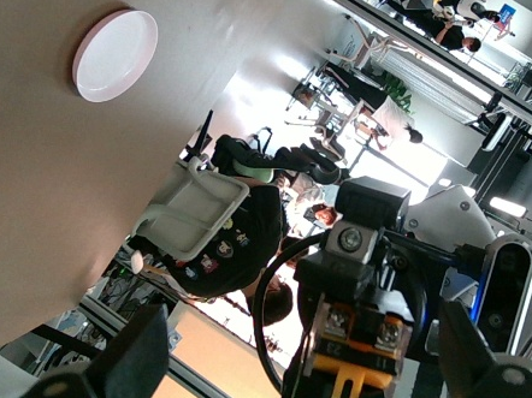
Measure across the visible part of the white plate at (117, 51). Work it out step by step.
Actual size: about 18.4 cm
Edge pixels: (85, 98), (143, 11)
Apparent size = sqrt((143 - 85)^2 + (98 - 11)^2) = 105 px
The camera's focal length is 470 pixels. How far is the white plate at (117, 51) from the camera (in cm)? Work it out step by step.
Distance from the camera = focal length * actual size / apparent size = 470 * 18.4 / 105 = 82.4 cm
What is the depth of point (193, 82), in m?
1.205
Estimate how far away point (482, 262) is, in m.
0.258
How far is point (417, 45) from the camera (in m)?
1.320
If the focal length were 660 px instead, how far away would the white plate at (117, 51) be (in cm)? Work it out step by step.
Distance from the camera = focal length * actual size / apparent size = 660 * 18.4 / 105 = 115.7 cm
